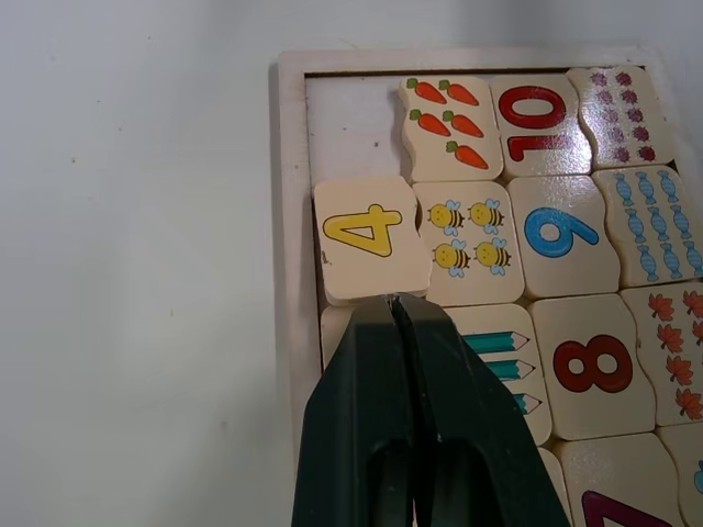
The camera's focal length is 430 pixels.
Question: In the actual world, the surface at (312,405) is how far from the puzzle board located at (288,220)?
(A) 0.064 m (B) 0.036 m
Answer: (A) 0.064 m

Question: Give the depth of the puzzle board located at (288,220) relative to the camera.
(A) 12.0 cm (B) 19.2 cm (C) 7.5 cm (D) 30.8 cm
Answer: (A) 12.0 cm

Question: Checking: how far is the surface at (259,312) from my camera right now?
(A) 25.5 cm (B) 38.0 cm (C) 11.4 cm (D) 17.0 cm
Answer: (C) 11.4 cm

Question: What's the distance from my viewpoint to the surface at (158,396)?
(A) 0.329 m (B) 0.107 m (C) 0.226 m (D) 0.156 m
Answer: (B) 0.107 m

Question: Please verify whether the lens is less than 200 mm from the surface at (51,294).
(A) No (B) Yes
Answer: (B) Yes

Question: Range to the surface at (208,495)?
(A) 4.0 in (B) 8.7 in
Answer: (A) 4.0 in

